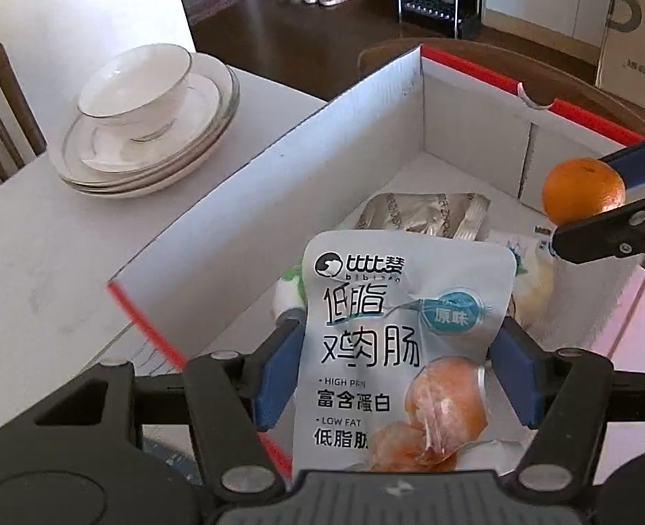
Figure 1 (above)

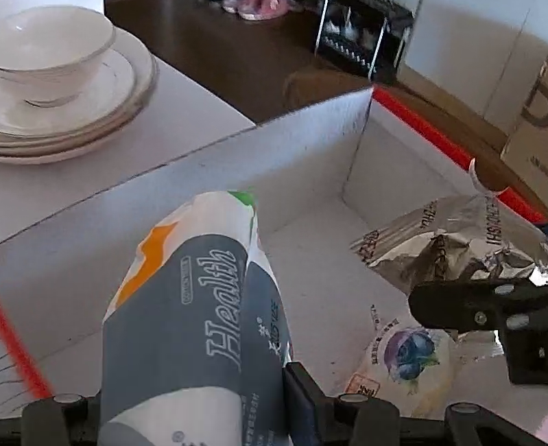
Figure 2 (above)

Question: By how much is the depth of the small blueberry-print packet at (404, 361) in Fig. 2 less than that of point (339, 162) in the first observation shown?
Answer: 3.4 inches.

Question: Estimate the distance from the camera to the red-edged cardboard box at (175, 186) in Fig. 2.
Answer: Approx. 10.6 inches.

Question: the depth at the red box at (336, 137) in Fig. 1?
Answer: Approx. 13.4 inches.

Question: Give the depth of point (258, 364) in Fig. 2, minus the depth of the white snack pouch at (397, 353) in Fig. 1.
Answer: -1.5 inches.

